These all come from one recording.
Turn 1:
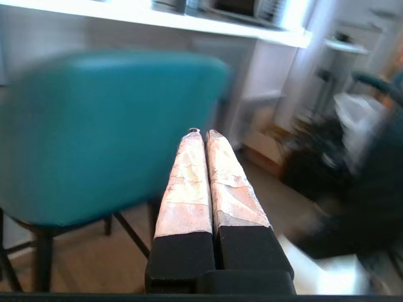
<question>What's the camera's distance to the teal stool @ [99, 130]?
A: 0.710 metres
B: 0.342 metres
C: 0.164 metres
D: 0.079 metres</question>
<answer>B</answer>
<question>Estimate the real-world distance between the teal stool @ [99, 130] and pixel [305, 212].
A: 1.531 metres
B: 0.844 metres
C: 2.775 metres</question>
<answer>A</answer>
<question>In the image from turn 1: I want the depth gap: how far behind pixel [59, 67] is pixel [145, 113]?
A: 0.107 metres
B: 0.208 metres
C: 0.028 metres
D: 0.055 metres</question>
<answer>A</answer>
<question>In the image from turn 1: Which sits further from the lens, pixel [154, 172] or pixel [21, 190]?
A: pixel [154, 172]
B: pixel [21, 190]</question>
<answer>A</answer>
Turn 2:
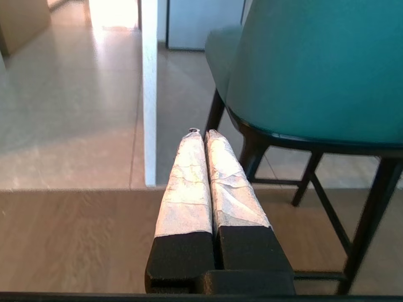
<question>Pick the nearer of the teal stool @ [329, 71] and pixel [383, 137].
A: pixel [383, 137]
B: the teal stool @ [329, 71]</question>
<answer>B</answer>
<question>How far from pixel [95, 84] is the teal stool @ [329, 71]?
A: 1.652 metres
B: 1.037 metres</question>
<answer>A</answer>
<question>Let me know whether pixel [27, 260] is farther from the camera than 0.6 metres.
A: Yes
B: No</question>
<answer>A</answer>
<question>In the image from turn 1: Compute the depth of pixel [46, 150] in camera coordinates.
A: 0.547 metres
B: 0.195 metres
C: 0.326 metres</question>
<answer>C</answer>
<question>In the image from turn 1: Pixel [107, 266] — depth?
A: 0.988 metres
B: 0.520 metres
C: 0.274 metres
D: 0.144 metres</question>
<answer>A</answer>
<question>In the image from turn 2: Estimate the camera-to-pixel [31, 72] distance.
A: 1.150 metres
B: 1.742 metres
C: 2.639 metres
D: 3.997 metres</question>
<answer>B</answer>
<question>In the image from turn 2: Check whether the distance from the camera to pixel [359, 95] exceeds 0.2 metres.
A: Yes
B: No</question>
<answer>A</answer>
